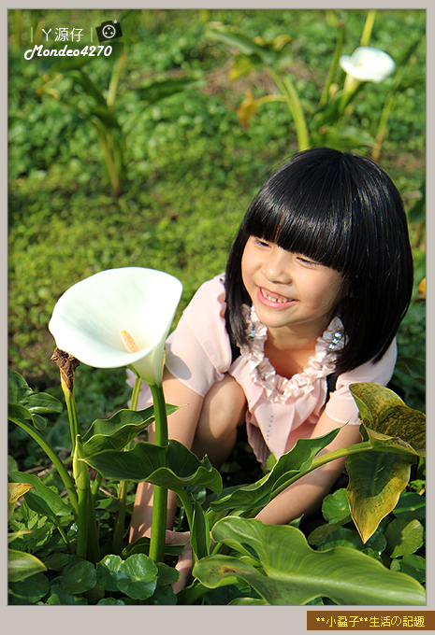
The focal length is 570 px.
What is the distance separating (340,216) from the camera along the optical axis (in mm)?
807

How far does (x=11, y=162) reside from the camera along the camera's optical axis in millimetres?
2154

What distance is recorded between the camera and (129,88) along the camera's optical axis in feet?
8.39

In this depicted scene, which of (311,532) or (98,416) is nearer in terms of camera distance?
(311,532)

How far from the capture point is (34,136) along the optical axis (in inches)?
88.4

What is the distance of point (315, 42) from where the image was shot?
2.85 metres

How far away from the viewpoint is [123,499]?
0.92 meters

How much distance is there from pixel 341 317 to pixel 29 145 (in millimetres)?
1692

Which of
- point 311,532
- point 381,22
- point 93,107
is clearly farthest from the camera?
point 381,22

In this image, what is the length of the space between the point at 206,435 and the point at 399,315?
394 mm

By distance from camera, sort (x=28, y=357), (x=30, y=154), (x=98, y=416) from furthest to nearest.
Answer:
(x=30, y=154) > (x=28, y=357) > (x=98, y=416)

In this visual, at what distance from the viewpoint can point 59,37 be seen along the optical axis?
1157mm

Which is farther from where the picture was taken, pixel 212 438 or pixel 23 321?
pixel 23 321

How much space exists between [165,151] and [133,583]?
1842 mm

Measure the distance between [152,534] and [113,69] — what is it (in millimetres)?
2210

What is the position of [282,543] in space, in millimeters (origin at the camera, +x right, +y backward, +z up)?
(78, -682, -269)

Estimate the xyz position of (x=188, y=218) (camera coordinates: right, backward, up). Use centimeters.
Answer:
(-10, -202, 35)

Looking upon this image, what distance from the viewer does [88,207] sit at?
2.04m

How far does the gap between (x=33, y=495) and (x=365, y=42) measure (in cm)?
201

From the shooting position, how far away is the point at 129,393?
134cm

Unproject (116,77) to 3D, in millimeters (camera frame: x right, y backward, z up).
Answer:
(-350, -1986, 835)

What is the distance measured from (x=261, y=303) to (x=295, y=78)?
2095 mm
